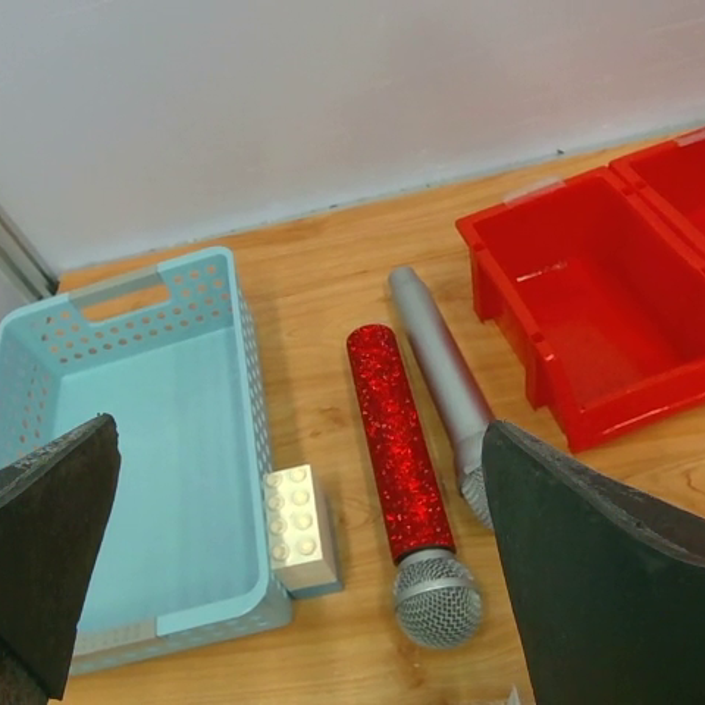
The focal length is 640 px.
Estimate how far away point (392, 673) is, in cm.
37.1
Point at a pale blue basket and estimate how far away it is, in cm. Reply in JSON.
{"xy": [159, 366], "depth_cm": 56.6}
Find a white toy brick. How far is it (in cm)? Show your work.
Position in the image: (301, 551)
Endpoints: (292, 467), (308, 596)
Size in the image = √((308 − 292)² + (596 − 467)²) = 130 px
Actual size ≈ 8.1 cm
Depth = focal length × actual size ÷ size in the image = 640 × 8.1 ÷ 130 = 39.9 cm
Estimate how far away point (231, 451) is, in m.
0.492
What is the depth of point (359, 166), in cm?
62.3
